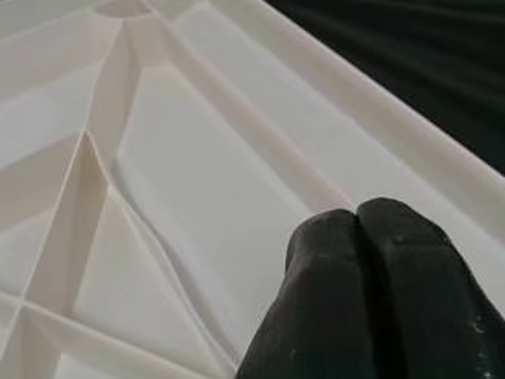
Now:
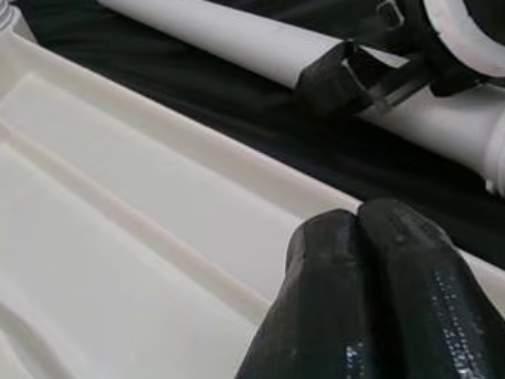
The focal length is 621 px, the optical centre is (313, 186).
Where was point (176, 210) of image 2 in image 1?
[345, 178]
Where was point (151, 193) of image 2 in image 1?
[321, 153]
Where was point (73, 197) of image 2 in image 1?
[238, 137]
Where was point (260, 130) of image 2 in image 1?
[435, 117]
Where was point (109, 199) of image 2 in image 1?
[277, 148]
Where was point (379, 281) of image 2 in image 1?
on the gripper
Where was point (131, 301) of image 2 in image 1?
hidden
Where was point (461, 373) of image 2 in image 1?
on the gripper
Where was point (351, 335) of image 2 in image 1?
on the gripper
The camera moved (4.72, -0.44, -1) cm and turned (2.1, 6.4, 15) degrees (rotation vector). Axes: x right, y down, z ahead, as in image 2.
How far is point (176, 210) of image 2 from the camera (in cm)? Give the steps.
Match in image 1: (345, 178)
Lens distortion: small
Corrected for the turn = (345, 178) rotated by (-2.1, -6.4, -15) degrees = (276, 202)
Shift in x = 276 − 176 = 100 px
Pixels from centre = 276 − 313 = -37 px
Depth = (focal length × move right − pixels from centre × move ahead) ÷ shift = (621 × 4.72 − (-37) × (-1)) ÷ 100 = (2931.12 − 37) ÷ 100 = 2894.12 ÷ 100 = 28.9 cm
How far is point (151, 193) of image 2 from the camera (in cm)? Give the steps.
Match in image 1: (321, 153)
Lens distortion: small
Corrected for the turn = (321, 153) rotated by (-2.1, -6.4, -15) degrees = (246, 184)
Shift in x = 246 − 151 = 95 px
Pixels from centre = 246 − 313 = -67 px
Depth = (focal length × move right − pixels from centre × move ahead) ÷ shift = (621 × 4.72 − (-67) × (-1)) ÷ 95 = (2931.12 − 67) ÷ 95 = 2864.12 ÷ 95 = 30.1 cm
